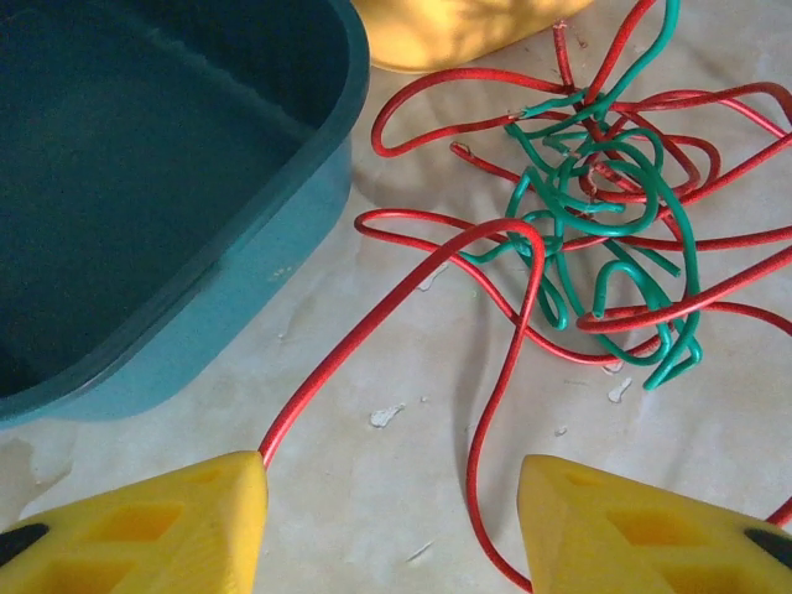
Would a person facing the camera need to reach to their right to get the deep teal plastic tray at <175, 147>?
yes

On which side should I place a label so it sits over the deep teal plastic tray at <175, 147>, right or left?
left

